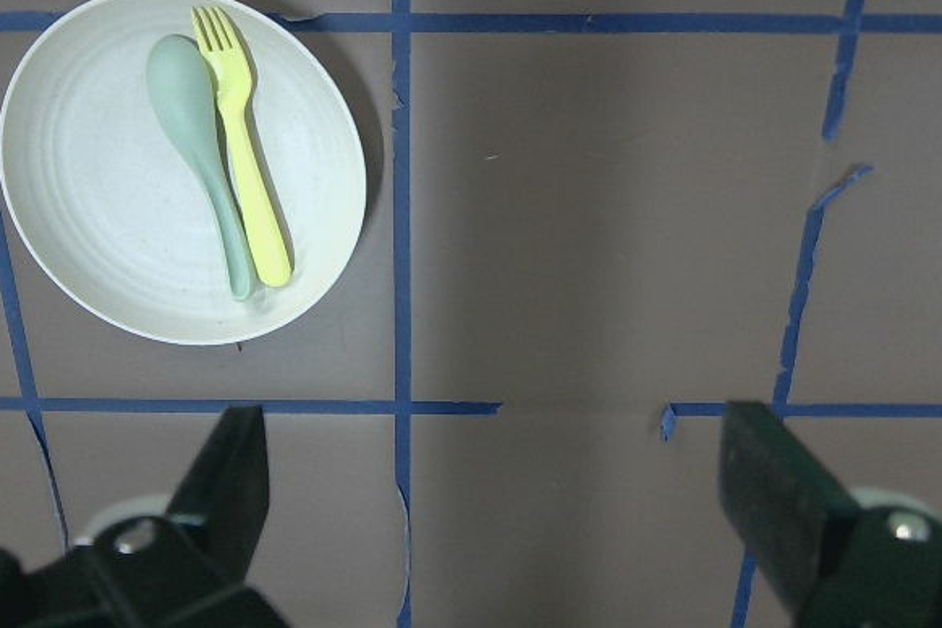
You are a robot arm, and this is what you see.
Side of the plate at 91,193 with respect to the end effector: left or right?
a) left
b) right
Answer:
a
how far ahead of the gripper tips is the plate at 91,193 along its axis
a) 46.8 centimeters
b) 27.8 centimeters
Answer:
b
